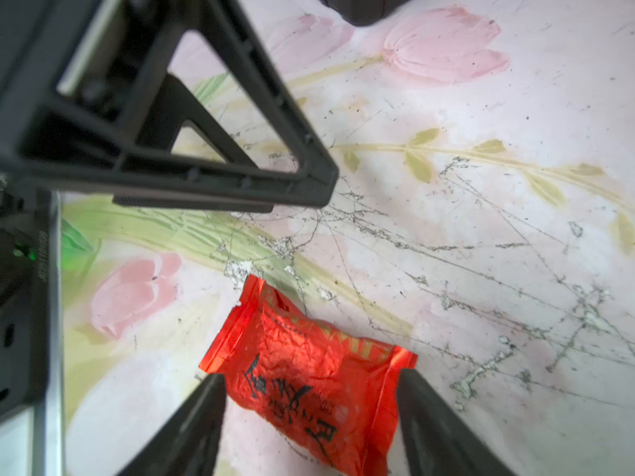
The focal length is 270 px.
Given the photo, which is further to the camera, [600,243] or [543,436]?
[600,243]

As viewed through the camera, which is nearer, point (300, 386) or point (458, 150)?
point (300, 386)

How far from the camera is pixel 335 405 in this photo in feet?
0.374

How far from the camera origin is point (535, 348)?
0.464ft

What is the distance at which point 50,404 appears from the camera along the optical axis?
15.7cm

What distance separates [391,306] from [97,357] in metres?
0.186

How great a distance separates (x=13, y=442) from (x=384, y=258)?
0.240 metres

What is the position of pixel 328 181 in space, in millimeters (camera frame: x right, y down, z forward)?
(4, -18, 93)

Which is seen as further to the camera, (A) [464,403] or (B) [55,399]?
(B) [55,399]

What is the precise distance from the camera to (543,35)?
23.7cm

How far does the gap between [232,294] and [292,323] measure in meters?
0.064

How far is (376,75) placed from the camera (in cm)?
24.3

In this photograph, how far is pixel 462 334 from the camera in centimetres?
14.8

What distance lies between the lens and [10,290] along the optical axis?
6.96 inches

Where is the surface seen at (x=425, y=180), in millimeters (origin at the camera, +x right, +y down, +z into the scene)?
(76, -38, 191)

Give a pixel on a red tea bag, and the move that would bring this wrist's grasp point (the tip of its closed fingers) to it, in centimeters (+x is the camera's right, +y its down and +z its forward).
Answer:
[302, 350], offset (-0.4, -0.2, 2.5)

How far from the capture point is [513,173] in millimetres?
185

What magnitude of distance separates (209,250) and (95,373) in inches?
3.80
